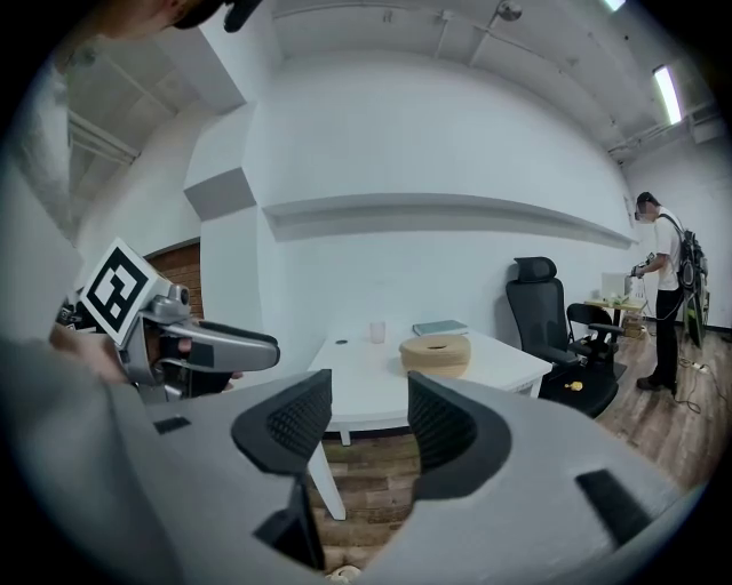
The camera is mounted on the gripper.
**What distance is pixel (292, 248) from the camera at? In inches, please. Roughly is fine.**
Depth: 37 inches.

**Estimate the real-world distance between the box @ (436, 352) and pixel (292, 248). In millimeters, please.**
I'd say 899 millimeters.

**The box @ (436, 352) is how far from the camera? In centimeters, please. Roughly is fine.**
Depth: 45 centimeters.

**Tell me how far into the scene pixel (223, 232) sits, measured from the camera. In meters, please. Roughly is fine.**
Maybe 0.74 meters.

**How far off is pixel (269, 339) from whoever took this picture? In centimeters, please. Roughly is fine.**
Estimated at 14 centimeters.

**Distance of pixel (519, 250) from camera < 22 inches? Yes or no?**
No

